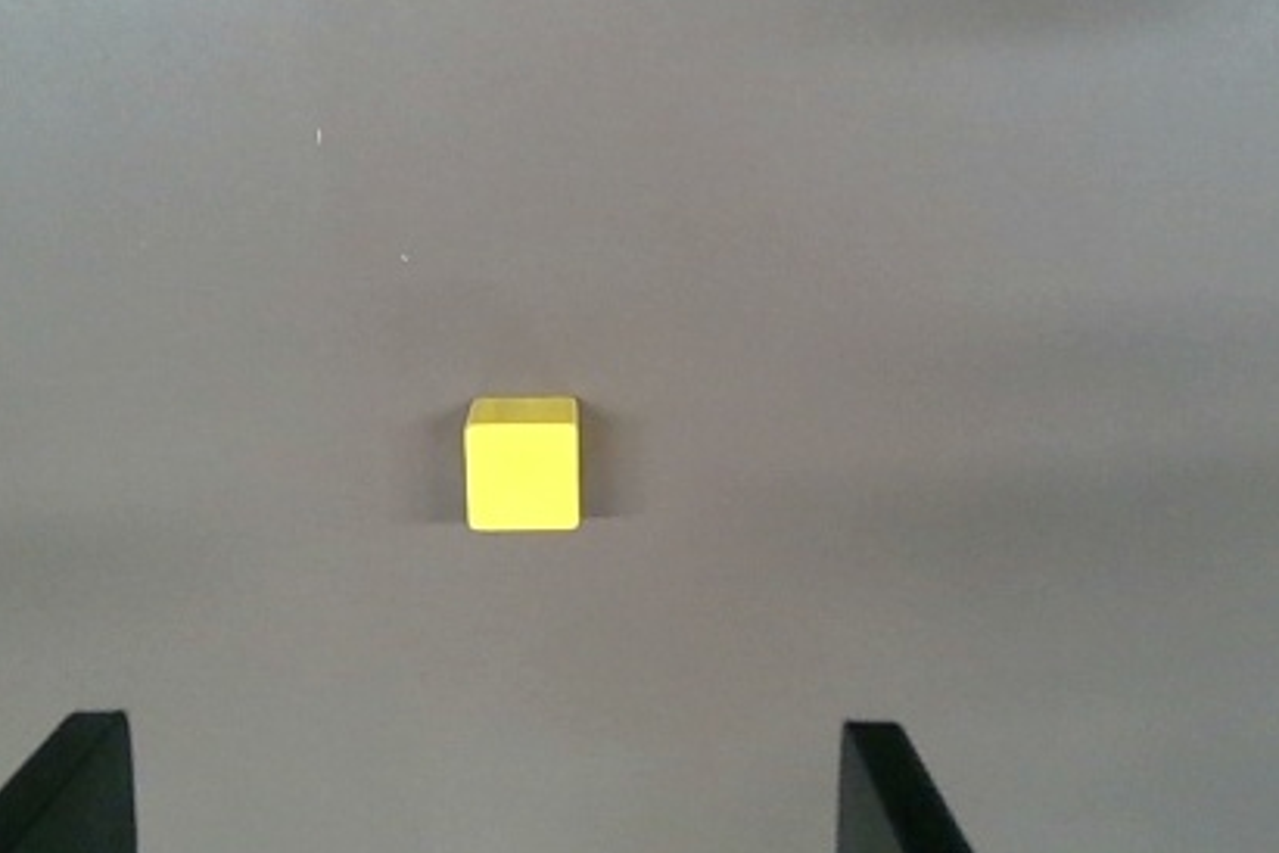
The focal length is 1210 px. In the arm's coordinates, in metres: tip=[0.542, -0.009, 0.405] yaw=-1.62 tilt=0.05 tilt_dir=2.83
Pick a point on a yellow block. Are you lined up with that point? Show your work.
Yellow block: at (524, 480)
Going straight down, the gripper lands at: (555, 300)
Gap right in the image ≈ -0.014 m
Gap up in the image ≈ -0.072 m
Image right, in the arm's axes = (cos(yaw), sin(yaw)) = (cos(-1.62), sin(-1.62)) = (-0.049, -0.999)
Image up, in the arm's axes = (-sin(yaw), cos(yaw)) = (0.999, -0.049)
Move = gap right * image right + gap up * image up = -0.014 * (-0.049, -0.999) + (-0.072) * (0.999, -0.049) = (-0.071, 0.018) m
New position = tip + move = (0.542, -0.009) + (-0.071, 0.018) = (0.471, 0.009) m
Length of the move = sqrt((-0.071)^2 + 0.018^2) = 0.073 m
Lined up (within 0.02 m)? 0.073 >= 0.02, so no
